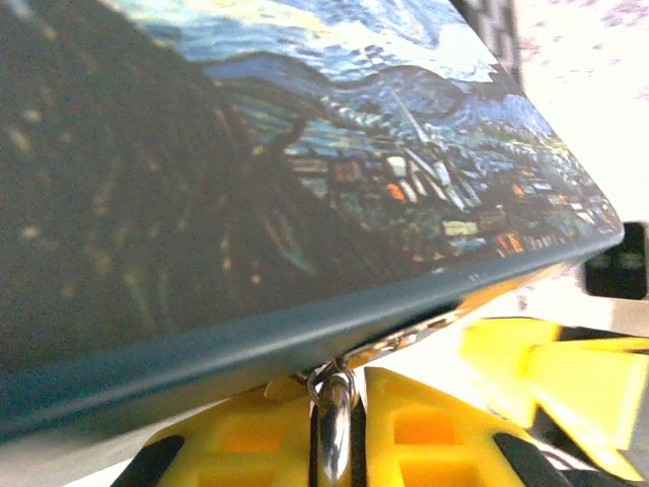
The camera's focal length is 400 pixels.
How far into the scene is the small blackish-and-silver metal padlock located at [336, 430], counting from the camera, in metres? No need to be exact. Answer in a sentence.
It's about 0.06 m away.
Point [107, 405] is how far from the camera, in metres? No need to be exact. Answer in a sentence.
Its depth is about 0.04 m.
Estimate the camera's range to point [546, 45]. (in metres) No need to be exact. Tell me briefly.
Maybe 0.55 m.
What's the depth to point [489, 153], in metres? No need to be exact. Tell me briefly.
Looks like 0.09 m.
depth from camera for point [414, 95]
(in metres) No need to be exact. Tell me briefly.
Maybe 0.09 m.
